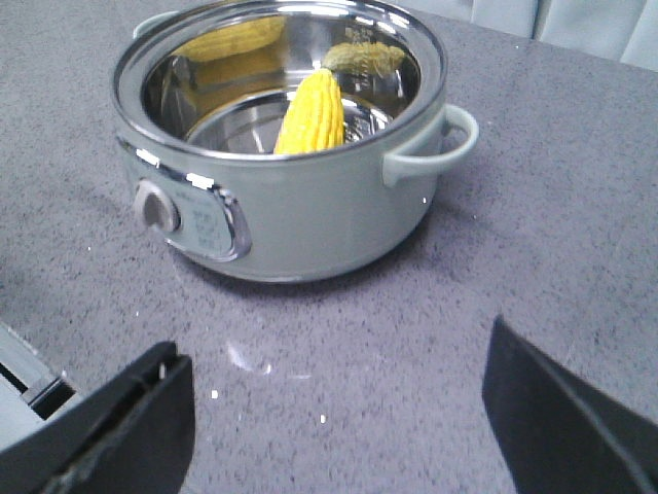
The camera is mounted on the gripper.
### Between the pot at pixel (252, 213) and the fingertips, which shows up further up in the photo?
the pot at pixel (252, 213)

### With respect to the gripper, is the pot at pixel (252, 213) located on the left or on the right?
left

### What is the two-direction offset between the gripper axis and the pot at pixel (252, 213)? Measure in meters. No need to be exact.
left by 0.05, then down by 0.03

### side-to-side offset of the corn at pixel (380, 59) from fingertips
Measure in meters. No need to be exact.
right by 0.04

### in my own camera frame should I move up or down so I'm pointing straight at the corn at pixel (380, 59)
up

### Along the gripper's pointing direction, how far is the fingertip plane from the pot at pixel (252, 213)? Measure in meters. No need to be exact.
0.20

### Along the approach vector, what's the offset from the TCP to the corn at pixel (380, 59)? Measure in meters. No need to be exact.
0.35

